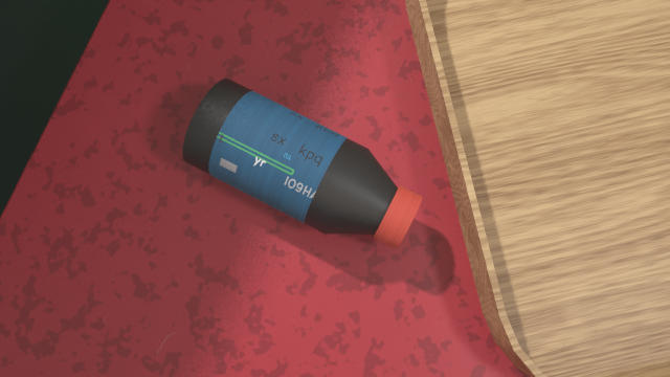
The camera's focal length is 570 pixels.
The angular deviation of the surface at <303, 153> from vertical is 81°.
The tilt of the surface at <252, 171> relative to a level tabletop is 36°.
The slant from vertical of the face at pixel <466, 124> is 90°.
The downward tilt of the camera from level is 82°.
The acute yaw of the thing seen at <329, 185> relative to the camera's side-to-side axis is 27°.
